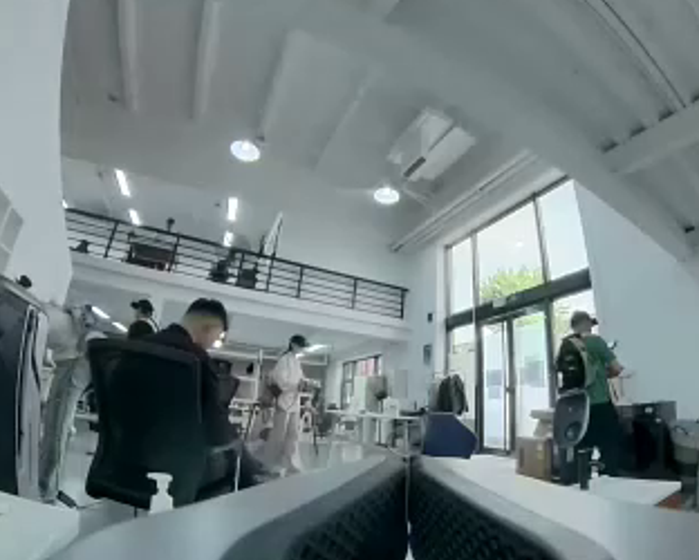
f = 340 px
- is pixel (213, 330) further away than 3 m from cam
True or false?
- false
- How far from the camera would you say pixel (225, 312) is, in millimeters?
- 1602 mm
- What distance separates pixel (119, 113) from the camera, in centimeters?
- 580.3 cm
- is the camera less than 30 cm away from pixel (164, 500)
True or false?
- false
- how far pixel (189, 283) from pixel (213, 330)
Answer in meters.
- 5.190 m
